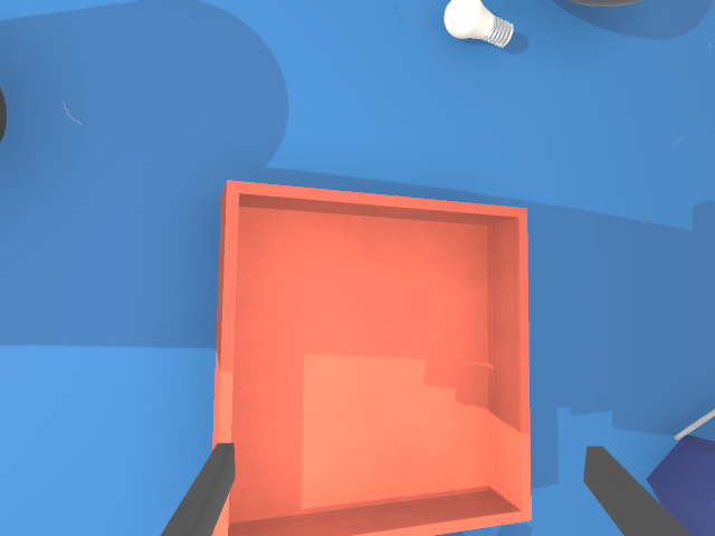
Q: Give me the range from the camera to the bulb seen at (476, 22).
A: 274 mm
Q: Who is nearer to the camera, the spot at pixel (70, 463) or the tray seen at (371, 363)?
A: the spot at pixel (70, 463)
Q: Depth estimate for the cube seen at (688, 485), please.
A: 294 mm
